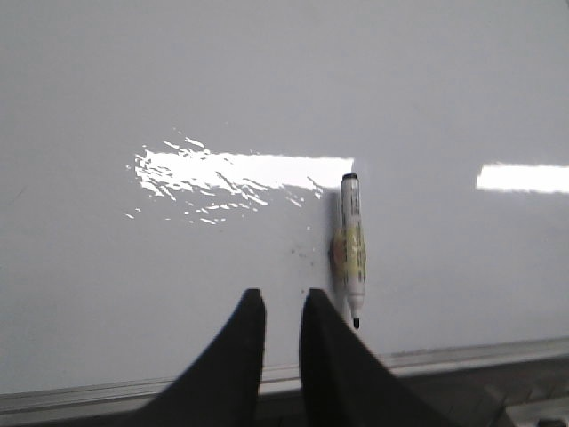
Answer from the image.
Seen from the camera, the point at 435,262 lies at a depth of 15.9 inches.
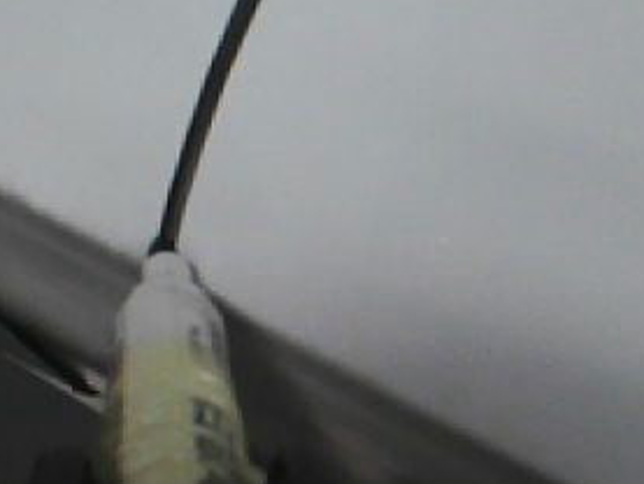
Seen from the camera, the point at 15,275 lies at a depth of 7.0 inches.
